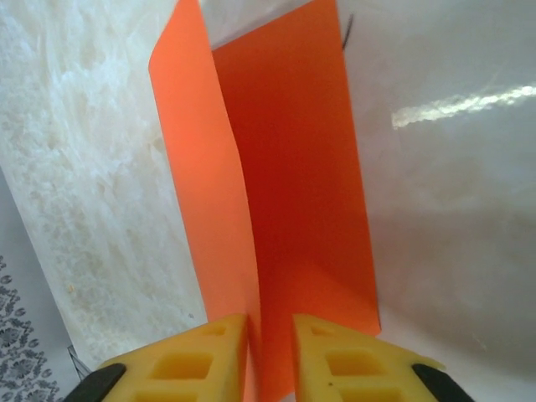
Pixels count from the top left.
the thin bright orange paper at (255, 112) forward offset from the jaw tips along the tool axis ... 0.03 meters
